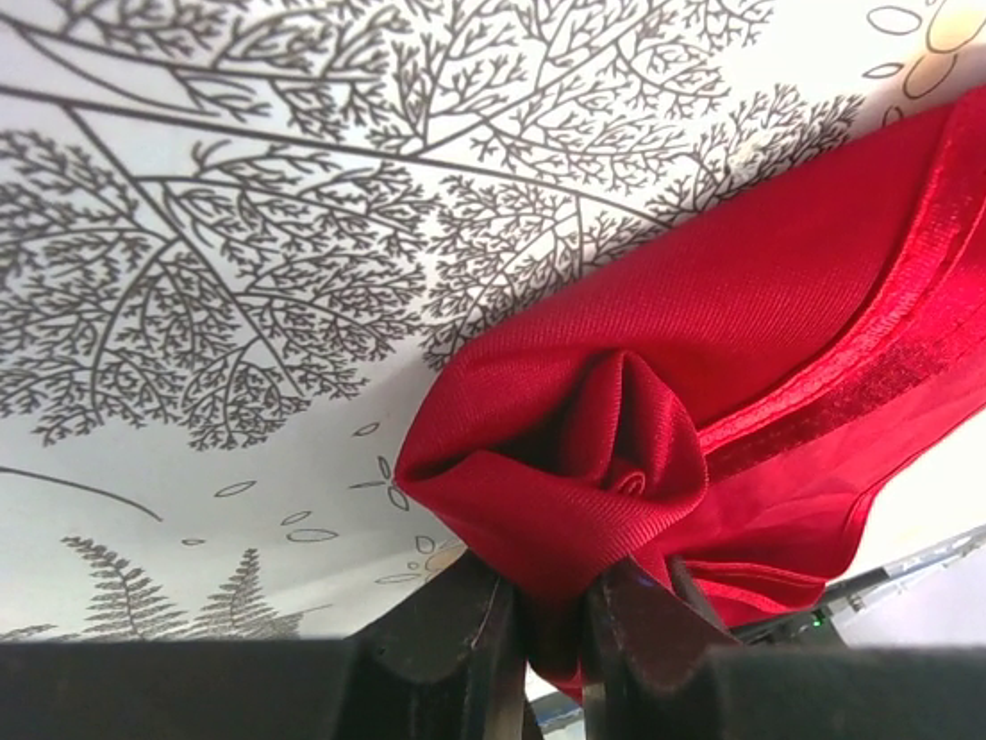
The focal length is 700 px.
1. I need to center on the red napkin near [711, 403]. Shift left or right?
right
